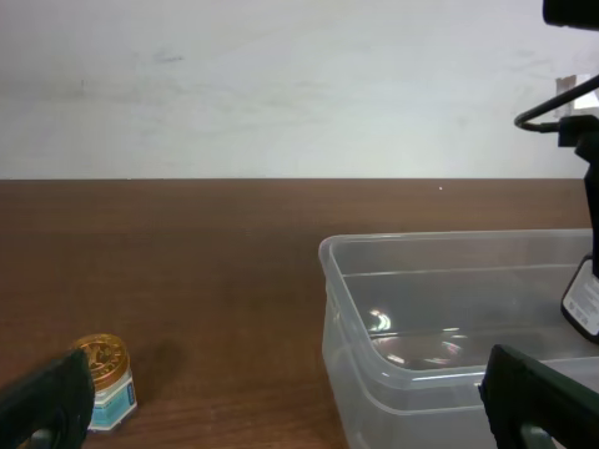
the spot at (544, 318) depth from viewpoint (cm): 37.3
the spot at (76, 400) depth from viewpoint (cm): 8.7
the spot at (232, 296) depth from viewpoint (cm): 38.3
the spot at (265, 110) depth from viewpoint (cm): 58.5
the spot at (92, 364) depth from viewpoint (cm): 23.9
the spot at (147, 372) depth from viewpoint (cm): 29.8
